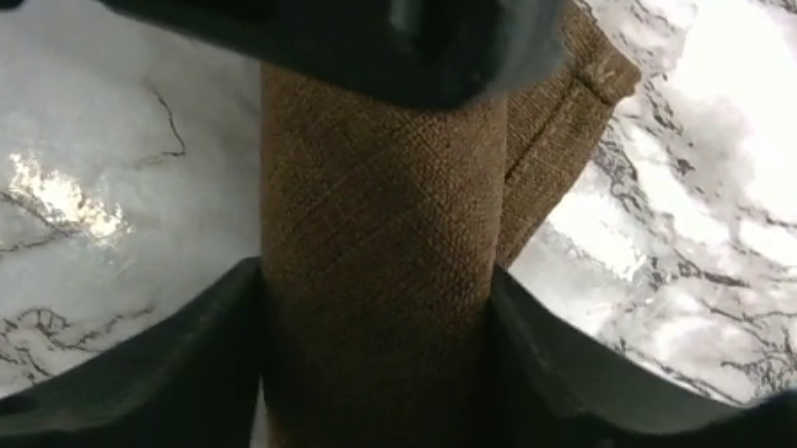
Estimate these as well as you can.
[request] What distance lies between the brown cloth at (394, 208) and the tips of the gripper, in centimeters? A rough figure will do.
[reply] roughly 4 centimeters
